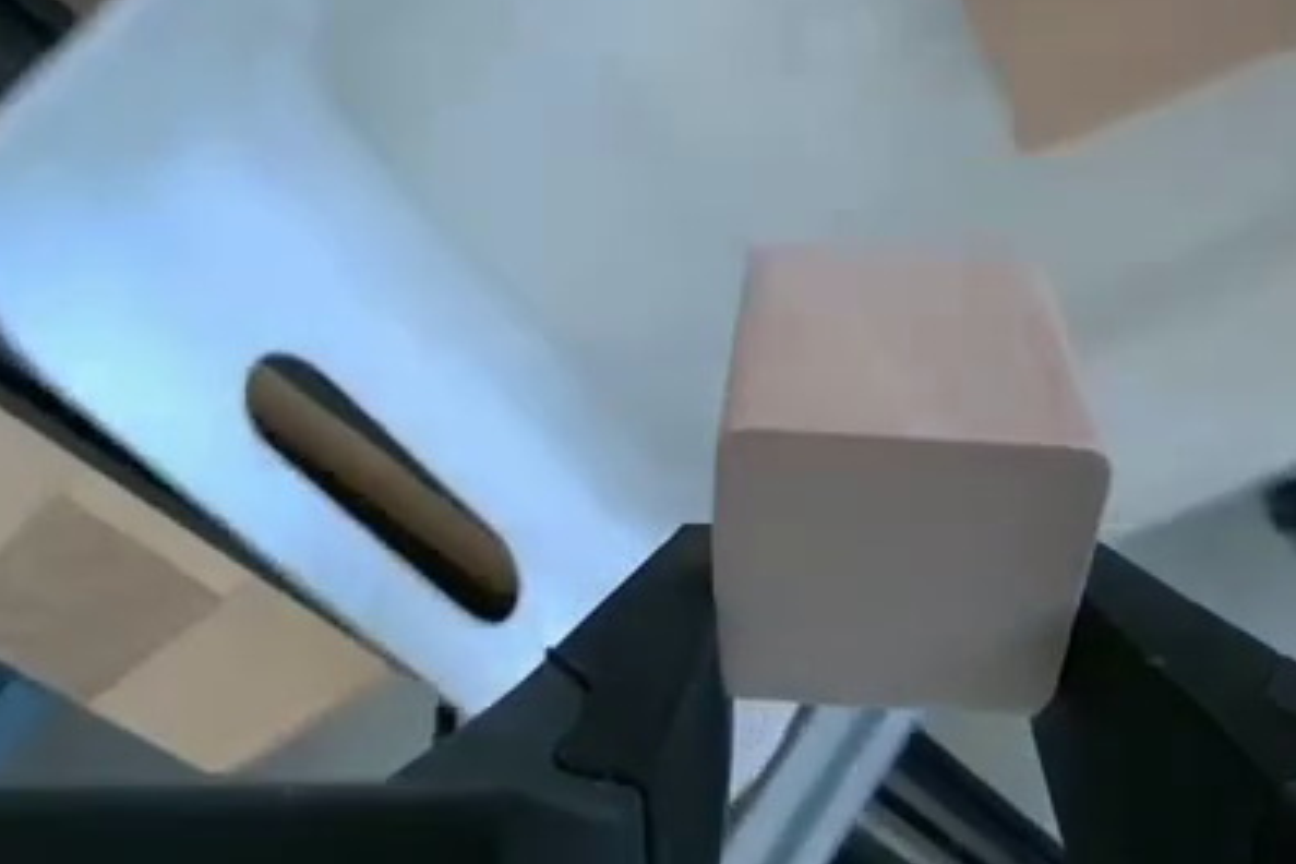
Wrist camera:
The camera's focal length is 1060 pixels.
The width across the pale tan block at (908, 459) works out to 2.9 centimeters.
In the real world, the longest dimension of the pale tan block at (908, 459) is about 4.2 centimeters.
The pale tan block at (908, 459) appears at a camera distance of 7.8 centimeters.
